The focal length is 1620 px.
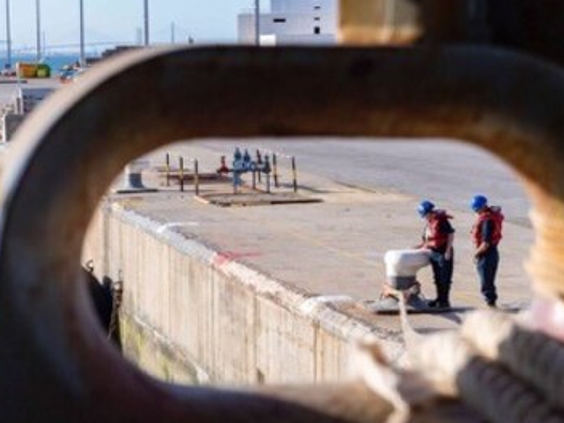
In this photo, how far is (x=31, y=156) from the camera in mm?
3020

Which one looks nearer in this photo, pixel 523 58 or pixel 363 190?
pixel 523 58

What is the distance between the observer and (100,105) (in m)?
3.07

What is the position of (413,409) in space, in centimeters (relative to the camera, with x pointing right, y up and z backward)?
(28, -41, -342)

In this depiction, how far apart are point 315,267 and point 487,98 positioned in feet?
54.1

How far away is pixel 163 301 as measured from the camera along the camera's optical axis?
2337cm

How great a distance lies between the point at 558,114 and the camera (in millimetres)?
3322

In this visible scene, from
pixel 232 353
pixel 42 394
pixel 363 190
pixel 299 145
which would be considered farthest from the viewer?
pixel 299 145

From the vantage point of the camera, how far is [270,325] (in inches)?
707

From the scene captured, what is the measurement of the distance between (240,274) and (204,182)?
1267 cm

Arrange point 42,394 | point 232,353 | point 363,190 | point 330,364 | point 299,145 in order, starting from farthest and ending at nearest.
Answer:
point 299,145 → point 363,190 → point 232,353 → point 330,364 → point 42,394

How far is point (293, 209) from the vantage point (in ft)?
87.9

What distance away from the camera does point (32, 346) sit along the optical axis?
3.08m

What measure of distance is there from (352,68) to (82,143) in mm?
583

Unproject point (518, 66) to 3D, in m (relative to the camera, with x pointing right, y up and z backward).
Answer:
(0.48, 0.29, -3.31)

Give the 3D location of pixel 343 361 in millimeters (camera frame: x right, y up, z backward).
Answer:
(572, -1402, -15241)

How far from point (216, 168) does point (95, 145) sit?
32626mm

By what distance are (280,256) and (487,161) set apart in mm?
15988

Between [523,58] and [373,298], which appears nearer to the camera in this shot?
[523,58]

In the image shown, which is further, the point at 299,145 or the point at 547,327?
the point at 299,145

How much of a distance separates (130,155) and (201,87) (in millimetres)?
206

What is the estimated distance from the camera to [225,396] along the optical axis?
3439 millimetres

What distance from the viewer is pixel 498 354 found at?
3.34 m
